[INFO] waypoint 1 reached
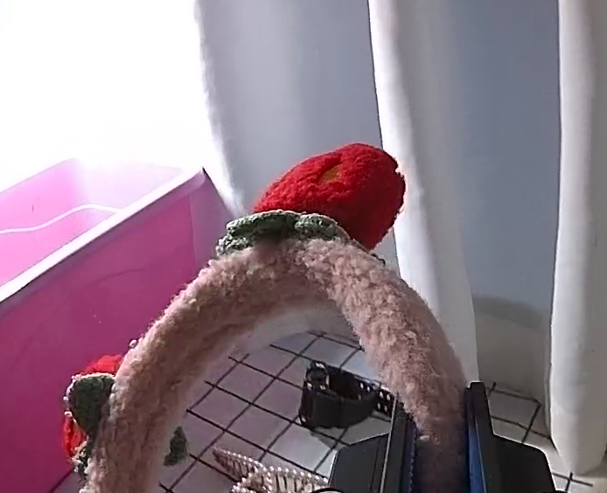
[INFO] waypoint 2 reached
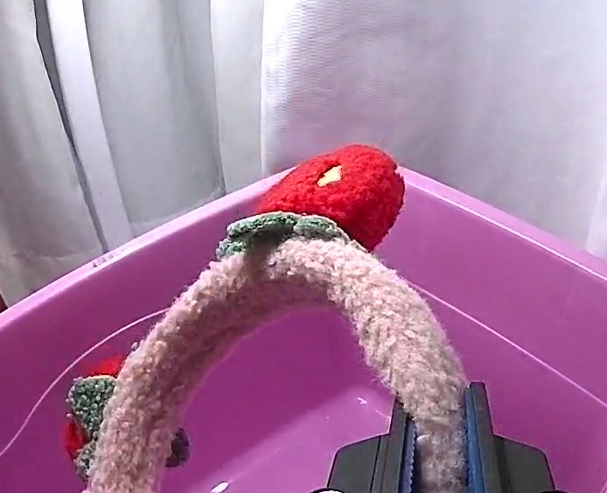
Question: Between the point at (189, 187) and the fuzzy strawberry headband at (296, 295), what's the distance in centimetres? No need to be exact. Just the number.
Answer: 43

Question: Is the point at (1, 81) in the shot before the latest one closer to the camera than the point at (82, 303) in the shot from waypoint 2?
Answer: no

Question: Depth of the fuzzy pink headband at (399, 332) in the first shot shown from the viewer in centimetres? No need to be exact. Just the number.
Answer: 12

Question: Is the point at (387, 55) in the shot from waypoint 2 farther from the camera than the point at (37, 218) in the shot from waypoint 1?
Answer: no

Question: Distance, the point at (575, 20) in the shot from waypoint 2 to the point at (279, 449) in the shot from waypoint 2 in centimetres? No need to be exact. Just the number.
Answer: 34

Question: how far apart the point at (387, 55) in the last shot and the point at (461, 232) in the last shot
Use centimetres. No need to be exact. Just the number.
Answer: 11

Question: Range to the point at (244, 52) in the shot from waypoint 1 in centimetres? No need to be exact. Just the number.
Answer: 42

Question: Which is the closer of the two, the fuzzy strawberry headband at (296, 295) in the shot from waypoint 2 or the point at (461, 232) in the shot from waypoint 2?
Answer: fuzzy strawberry headband at (296, 295) in the shot from waypoint 2

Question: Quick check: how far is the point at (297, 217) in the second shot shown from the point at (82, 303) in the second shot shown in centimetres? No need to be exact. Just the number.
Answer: 16

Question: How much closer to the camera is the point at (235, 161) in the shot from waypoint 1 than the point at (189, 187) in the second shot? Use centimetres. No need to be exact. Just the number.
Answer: 9

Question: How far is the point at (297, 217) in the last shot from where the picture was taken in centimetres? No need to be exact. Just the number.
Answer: 16

